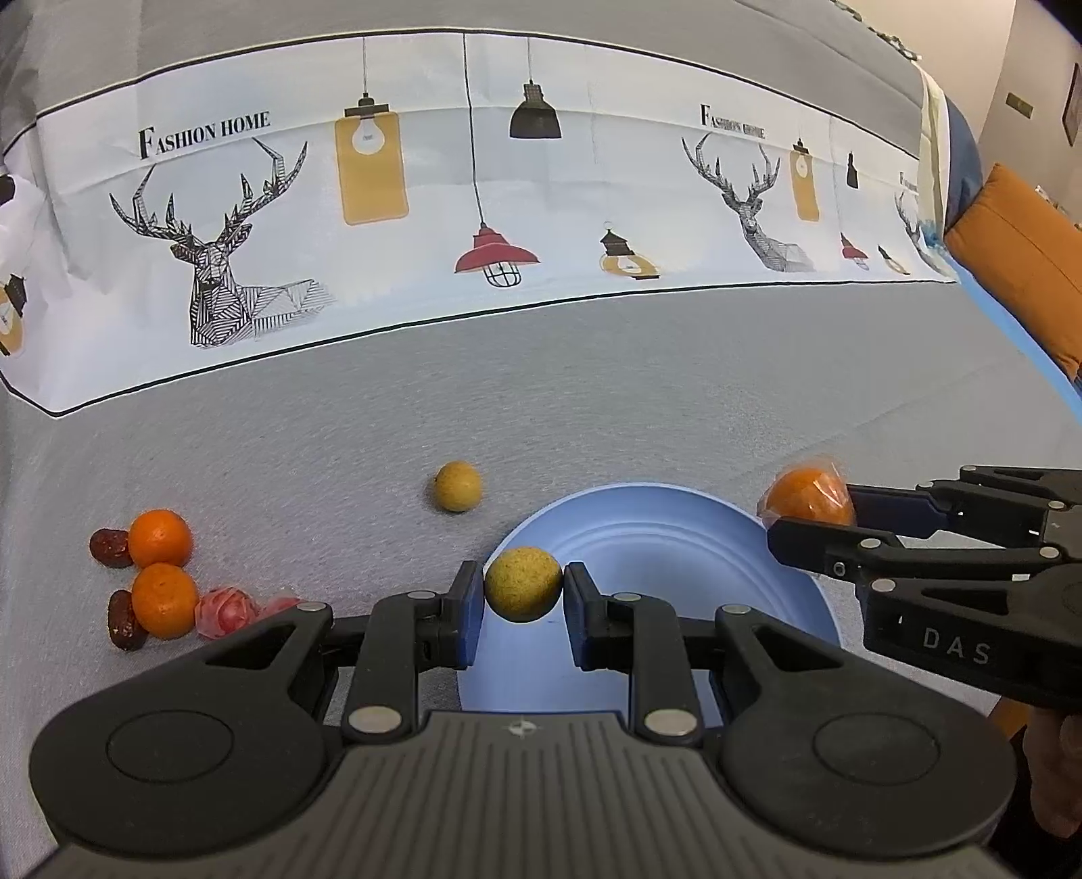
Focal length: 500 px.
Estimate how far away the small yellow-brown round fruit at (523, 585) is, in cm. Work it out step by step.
Physical size ≈ 2.3 cm
Endpoints: (523, 546), (523, 623)
Apparent size = 623 − 546 = 77 px
Depth = focal length × physical size / apparent size = 500 × 2.3 / 77 = 14.9 cm
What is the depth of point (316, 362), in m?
0.342
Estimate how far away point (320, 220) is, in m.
0.388
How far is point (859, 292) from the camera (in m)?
0.578
